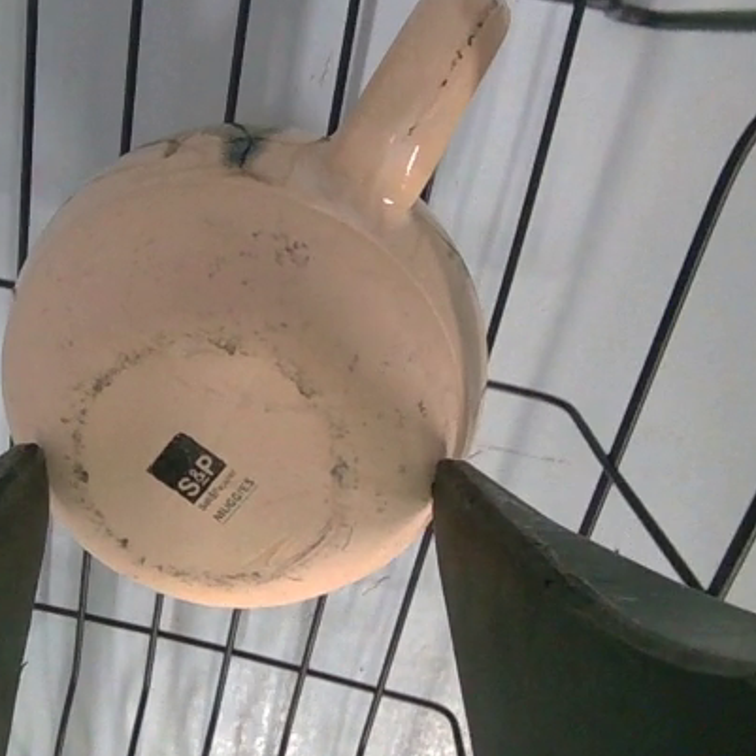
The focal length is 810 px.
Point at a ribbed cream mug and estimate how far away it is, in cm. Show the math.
Pixel: (246, 353)
Edge pixels: (206, 129), (427, 517)
Apparent size = √((427 - 206)² + (517 - 129)²) = 447 px
Actual size ≈ 7.5 cm
Depth = focal length × actual size / apparent size = 810 × 7.5 / 447 = 13.6 cm
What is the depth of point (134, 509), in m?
0.14
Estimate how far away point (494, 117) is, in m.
0.22
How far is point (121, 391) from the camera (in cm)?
13.6
